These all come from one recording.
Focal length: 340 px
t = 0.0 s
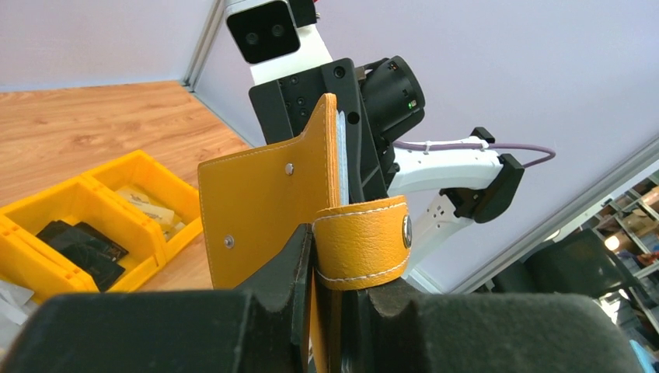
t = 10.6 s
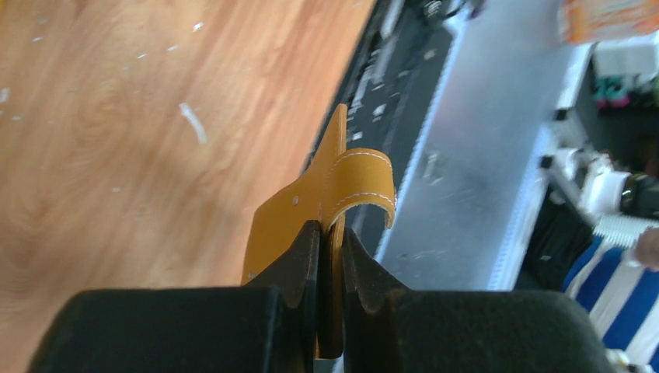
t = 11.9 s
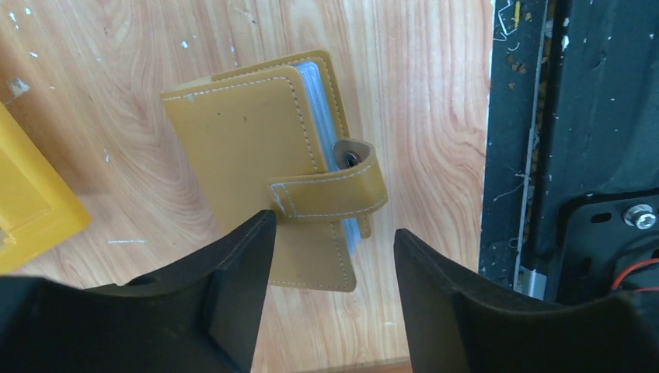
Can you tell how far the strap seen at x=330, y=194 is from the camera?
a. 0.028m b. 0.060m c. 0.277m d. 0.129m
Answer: d.
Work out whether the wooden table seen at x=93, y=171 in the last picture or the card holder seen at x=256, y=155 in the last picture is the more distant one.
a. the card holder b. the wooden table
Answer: b.
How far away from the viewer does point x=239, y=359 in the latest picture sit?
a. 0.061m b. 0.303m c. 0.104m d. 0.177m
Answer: c.
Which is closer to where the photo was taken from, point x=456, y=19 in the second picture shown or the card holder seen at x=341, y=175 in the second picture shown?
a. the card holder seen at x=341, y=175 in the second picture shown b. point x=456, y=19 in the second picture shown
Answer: a.
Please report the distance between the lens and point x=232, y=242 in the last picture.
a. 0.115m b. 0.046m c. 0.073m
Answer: a.
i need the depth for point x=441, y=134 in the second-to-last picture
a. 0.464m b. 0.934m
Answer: a.
